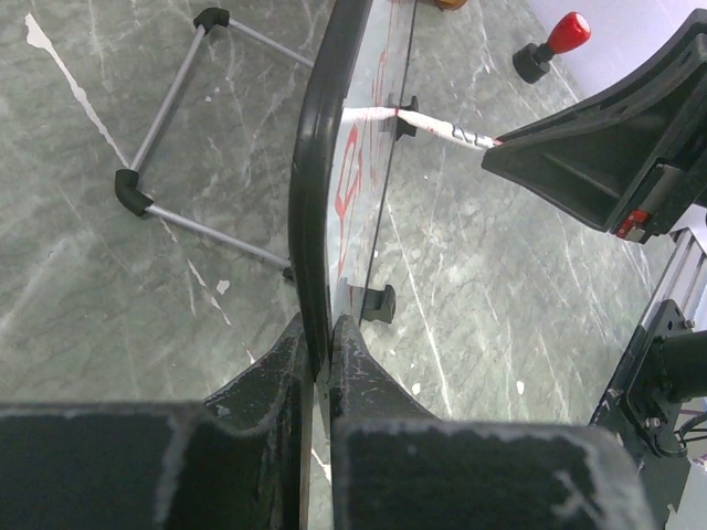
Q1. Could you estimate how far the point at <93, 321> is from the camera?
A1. 8.6 in

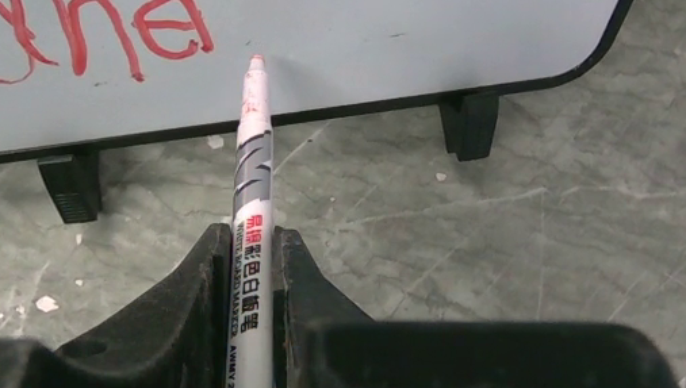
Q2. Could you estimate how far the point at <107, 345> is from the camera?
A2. 3.1 in

